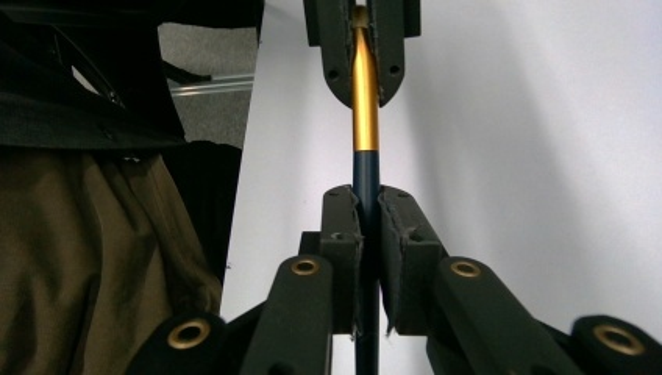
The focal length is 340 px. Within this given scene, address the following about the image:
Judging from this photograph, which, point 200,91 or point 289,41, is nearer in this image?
point 289,41

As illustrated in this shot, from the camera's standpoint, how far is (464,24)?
0.918 feet

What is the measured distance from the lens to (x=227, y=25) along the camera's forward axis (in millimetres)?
1120

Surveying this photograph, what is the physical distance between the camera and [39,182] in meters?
0.27

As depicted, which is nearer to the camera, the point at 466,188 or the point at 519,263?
the point at 519,263

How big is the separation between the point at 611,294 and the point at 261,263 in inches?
6.94

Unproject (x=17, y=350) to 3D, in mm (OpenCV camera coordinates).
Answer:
(-208, 109, 225)

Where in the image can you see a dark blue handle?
(364,167)

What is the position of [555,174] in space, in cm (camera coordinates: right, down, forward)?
(13.2, -0.8, 19.8)

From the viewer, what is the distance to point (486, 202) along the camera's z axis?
194 mm

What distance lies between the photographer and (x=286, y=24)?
12.06 inches

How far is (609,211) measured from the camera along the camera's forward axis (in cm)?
18.2

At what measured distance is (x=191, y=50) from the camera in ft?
4.31

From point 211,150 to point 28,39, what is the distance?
0.18 metres

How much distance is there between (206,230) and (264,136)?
0.13 meters

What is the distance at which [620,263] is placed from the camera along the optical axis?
0.17 meters

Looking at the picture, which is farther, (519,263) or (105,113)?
(105,113)

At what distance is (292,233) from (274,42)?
0.599 ft
